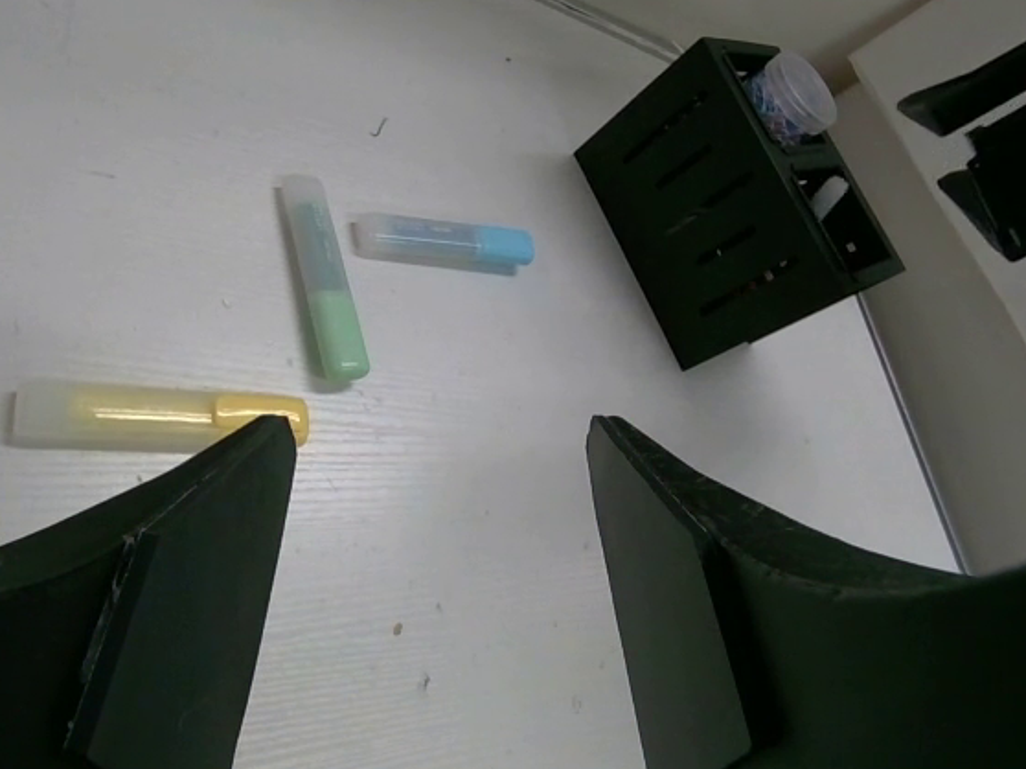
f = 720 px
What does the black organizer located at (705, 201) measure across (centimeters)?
15.7 centimeters.

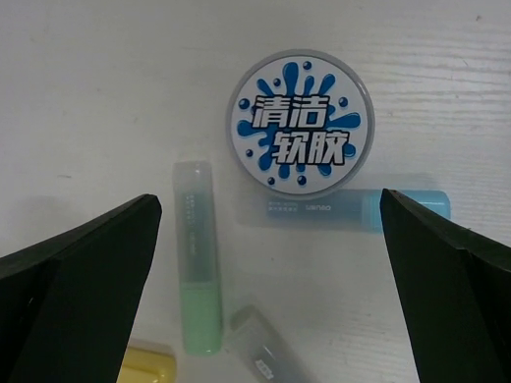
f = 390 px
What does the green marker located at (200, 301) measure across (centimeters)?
2.3 centimeters.

